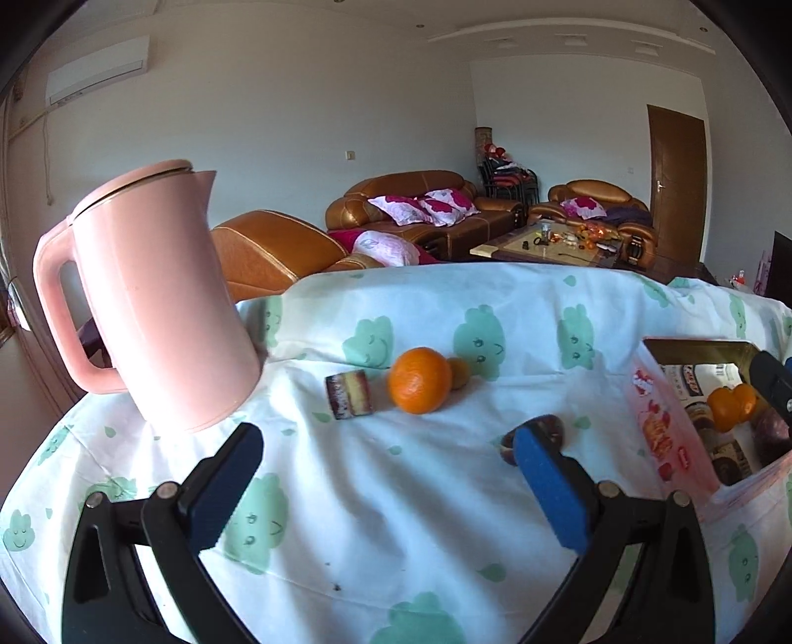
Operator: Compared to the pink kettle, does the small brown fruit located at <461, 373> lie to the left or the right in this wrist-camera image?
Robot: right
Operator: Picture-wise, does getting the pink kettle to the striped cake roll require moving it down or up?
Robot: down
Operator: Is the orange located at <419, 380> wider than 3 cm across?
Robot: Yep.
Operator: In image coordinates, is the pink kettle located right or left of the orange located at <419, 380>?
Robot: left
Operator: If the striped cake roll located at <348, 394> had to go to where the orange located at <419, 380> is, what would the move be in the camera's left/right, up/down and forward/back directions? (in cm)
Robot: right by 4.8, up by 1.0, back by 0.5
